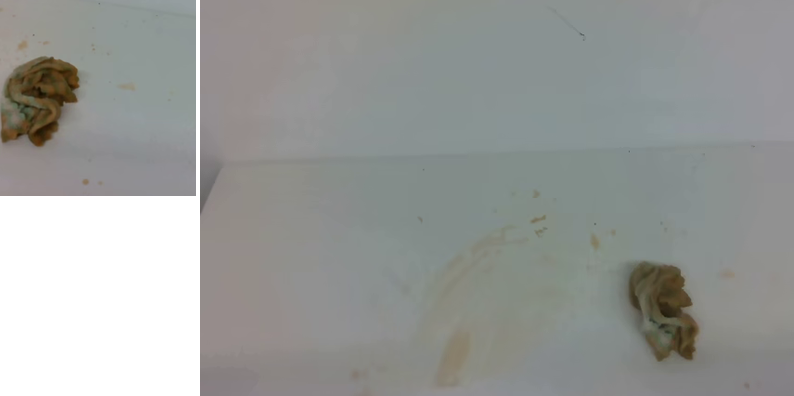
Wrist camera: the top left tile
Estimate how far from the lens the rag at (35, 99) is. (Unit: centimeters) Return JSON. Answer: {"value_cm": 32.5}
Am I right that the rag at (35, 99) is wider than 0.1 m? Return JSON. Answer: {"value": false}
